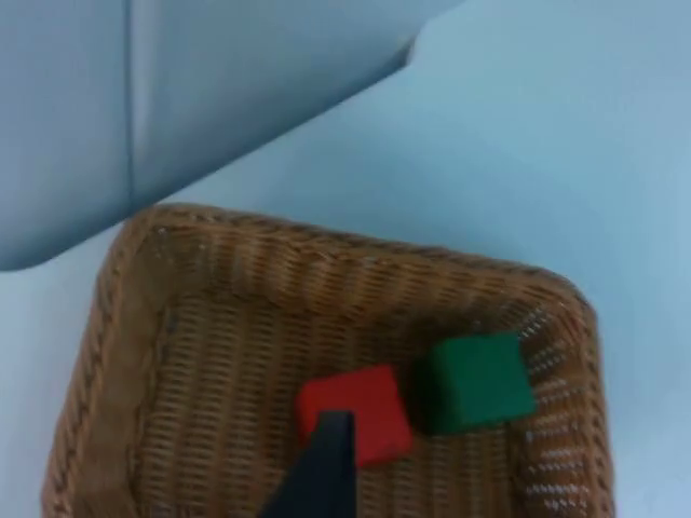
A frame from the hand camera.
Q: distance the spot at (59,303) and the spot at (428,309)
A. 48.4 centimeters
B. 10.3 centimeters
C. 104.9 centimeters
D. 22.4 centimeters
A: D
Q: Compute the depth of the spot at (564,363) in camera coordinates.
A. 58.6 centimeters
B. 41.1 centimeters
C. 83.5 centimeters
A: B
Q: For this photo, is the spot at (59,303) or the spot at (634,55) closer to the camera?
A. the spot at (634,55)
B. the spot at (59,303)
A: B
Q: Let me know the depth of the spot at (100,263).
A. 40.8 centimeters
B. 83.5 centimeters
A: A
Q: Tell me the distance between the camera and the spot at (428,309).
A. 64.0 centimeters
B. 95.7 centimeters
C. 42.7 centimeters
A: C
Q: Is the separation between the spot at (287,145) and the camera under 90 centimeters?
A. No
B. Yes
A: B
